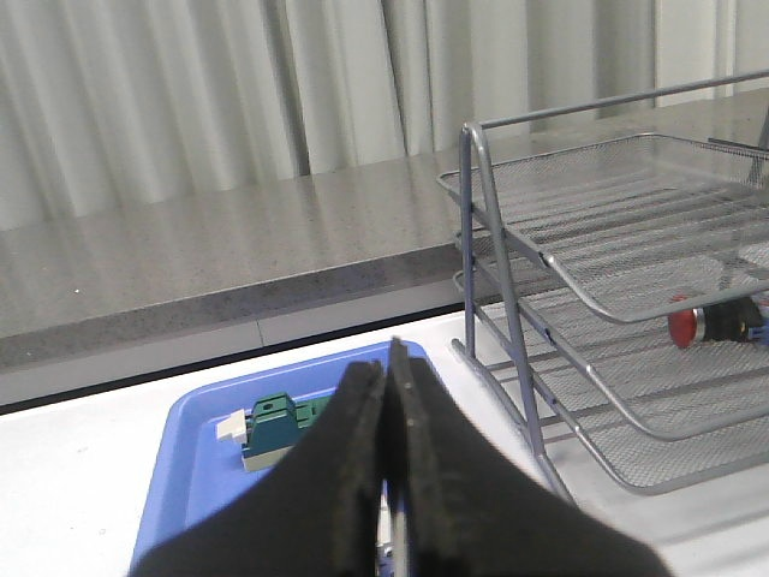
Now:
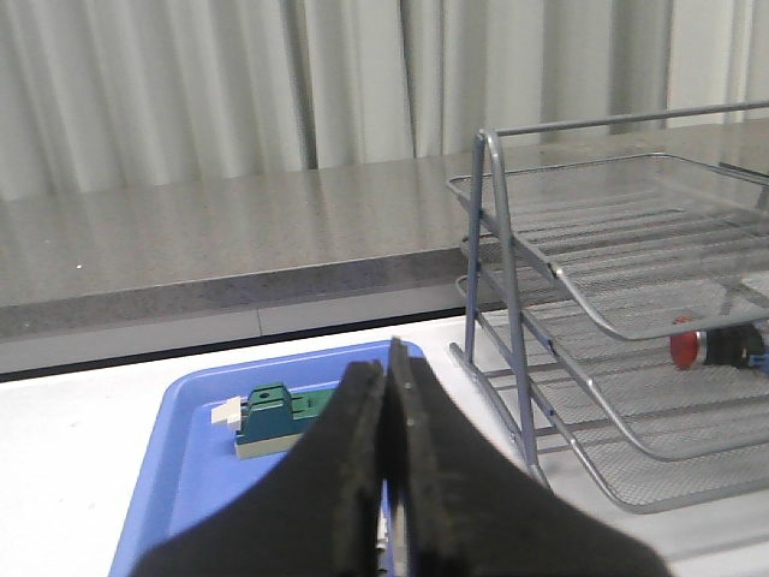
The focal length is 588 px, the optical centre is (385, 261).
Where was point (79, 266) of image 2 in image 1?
[78, 290]
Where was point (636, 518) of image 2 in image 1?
[644, 500]
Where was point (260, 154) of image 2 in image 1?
[252, 165]
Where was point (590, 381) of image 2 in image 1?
[589, 367]
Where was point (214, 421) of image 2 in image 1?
[220, 436]
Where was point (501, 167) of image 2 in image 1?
[488, 160]
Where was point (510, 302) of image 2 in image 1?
[505, 293]
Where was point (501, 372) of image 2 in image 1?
[503, 364]
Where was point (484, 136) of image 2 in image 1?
[469, 130]
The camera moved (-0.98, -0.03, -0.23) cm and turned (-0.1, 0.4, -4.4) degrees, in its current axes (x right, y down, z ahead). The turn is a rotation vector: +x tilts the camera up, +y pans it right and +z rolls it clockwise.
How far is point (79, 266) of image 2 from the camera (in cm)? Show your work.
Match in image 1: (78, 290)
Lens distortion: small
With the camera's turn undone = (78, 290) rotated by (0.1, -0.4, 4.4) degrees = (71, 265)
Disparity in x = 71 - 79 = -8 px, too small to triangulate
Estimated depth: about 77.8 cm
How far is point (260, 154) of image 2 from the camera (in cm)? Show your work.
Match in image 1: (252, 165)
Lens distortion: small
With the camera's turn undone = (252, 165) rotated by (0.1, -0.4, 4.4) degrees = (255, 154)
Disparity in x = 255 - 260 = -5 px, too small to triangulate
Estimated depth: about 131.8 cm
